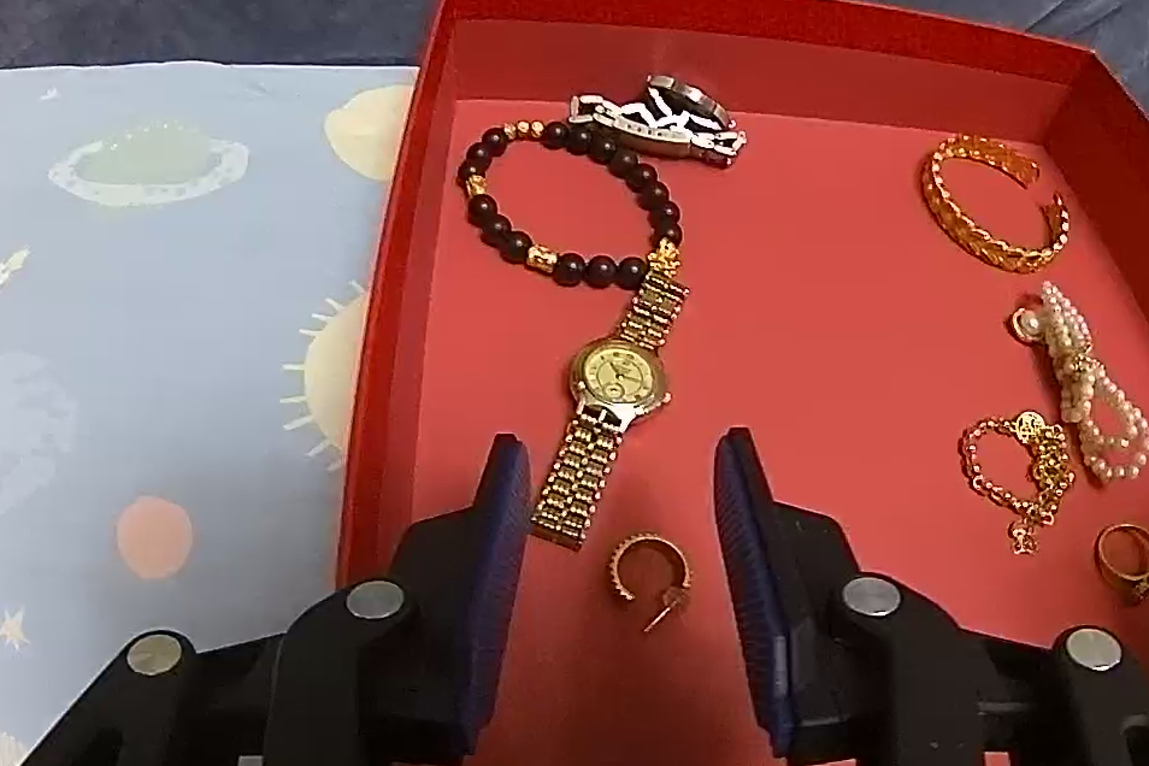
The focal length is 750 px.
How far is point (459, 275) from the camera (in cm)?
19.1
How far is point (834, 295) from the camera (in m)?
0.204
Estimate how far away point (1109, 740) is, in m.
0.050
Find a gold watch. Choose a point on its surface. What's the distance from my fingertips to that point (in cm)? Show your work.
Where the fingertips would meet: at (623, 469), depth ≈ 13.1 cm
Gold watch: at (617, 379), depth ≈ 16.9 cm
Forward = object depth − fingertip depth = 16.9 − 13.1 = 3.8 cm
Right of the fingertips ≈ -0.1 cm
Down from the fingertips ≈ -1.1 cm
Total distance = √(forward² + right² + down²) = √(3.8² + (-0.1)² + (-1.1)²) = 4.0 cm
